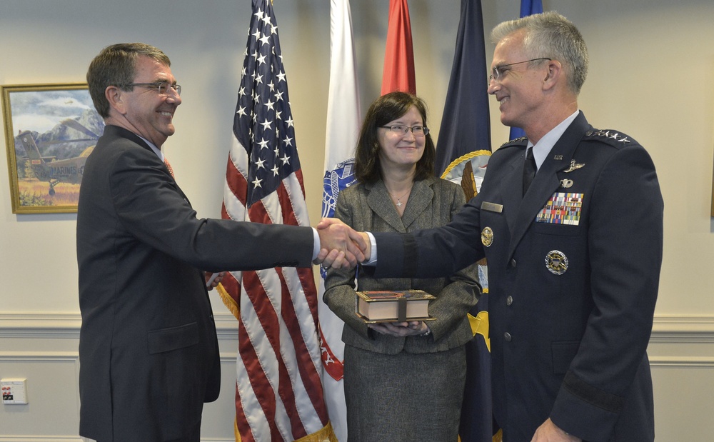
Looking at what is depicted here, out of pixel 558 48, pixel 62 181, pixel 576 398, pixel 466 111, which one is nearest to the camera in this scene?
pixel 576 398

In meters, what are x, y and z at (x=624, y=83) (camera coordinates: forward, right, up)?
(2.98, 1.46, 0.75)

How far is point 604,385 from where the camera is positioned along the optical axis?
4.18 feet

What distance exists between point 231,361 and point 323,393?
0.68 metres

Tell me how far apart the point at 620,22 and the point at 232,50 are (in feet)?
7.09

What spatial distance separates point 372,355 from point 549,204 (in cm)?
106

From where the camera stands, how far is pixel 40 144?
10.5ft

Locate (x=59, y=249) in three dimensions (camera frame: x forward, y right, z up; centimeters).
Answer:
(326, -177, -17)

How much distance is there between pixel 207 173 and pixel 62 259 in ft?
3.32

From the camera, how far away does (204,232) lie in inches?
65.8

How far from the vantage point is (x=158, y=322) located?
1720 mm

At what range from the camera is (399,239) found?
1934mm

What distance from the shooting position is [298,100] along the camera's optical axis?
3.23 m

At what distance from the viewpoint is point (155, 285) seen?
173 cm

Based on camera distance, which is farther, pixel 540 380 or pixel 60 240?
pixel 60 240

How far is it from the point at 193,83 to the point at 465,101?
5.15ft

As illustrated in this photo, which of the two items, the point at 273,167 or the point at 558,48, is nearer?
the point at 558,48

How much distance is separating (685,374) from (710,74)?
1.63 meters

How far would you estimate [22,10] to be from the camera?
10.4ft

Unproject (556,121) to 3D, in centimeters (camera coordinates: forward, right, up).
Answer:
(156, 57, 28)

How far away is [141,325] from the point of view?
1701 mm

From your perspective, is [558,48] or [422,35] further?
[422,35]

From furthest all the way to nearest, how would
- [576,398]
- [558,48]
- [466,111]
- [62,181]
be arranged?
1. [62,181]
2. [466,111]
3. [558,48]
4. [576,398]
